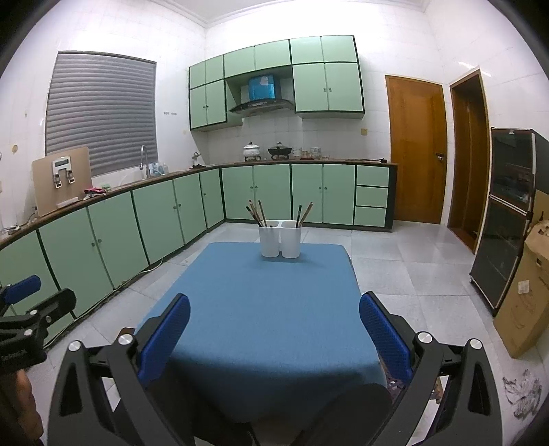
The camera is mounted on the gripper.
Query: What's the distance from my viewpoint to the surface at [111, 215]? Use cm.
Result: 122.6 cm
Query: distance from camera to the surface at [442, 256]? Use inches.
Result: 61.7 in
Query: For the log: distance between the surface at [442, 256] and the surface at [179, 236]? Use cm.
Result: 263.8 cm
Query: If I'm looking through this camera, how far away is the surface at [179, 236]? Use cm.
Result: 197.9 cm
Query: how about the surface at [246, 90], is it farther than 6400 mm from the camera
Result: Nope
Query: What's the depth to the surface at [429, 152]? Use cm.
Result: 210.0 cm
